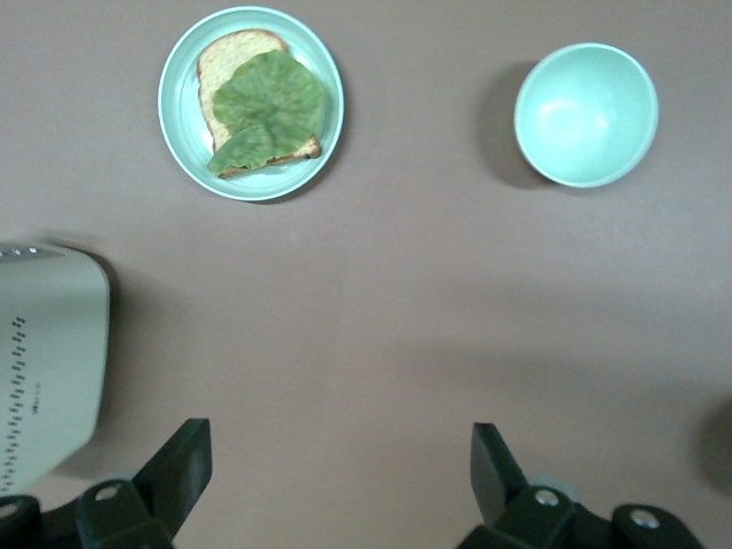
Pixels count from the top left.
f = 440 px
[request] Would a ruler show the green bowl at (586, 114) as wider than 250 mm?
[1] Yes
[2] No
[reply] 2
[request] What is the depth value of the green bowl at (586, 114)?
[1] 703 mm
[2] 468 mm
[3] 312 mm
[4] 1057 mm
[reply] 2
